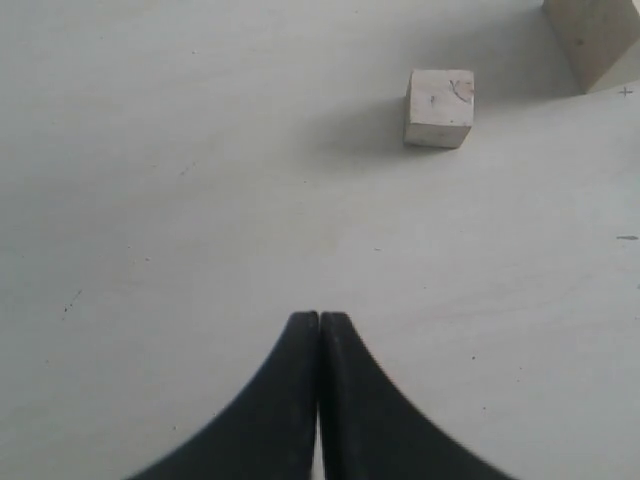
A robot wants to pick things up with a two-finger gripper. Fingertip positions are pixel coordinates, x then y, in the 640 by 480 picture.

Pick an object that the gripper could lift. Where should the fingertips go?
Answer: [[389, 116], [479, 120]]

